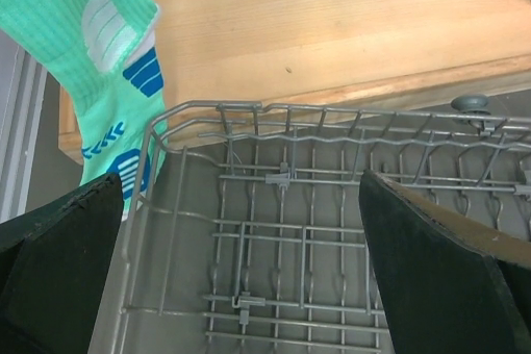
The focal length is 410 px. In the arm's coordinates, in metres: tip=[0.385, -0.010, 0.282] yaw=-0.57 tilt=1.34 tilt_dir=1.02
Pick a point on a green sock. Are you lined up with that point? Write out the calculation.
Green sock: at (75, 14)
Going straight down, the gripper lands at: (262, 273)
Offset right in the picture: about -0.092 m
Offset up in the picture: about 0.106 m
Picture right, in the arm's axes = (cos(yaw), sin(yaw)) = (cos(-0.57), sin(-0.57)) = (0.842, -0.540)
Picture up, in the arm's axes = (-sin(yaw), cos(yaw)) = (0.540, 0.842)
Move = offset right * picture right + offset up * picture up = -0.092 * (0.842, -0.540) + 0.106 * (0.540, 0.842) = (-0.020, 0.139) m
Goal = tip + move = (0.385, -0.010) + (-0.020, 0.139) = (0.365, 0.129) m
Distance to move = sqrt((-0.020)^2 + 0.139^2) = 0.140 m
Lined up (within 0.02 m)? 0.140 >= 0.02, so no
